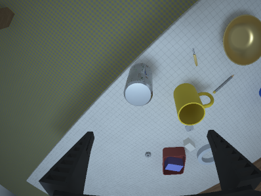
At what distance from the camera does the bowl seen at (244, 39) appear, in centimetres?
40.2 centimetres
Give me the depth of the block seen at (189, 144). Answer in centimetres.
58.2 centimetres
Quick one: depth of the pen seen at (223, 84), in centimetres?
47.7 centimetres
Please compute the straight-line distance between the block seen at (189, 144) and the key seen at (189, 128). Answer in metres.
0.061 metres
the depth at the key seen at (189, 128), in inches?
22.7 inches
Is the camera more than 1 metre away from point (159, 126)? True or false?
false
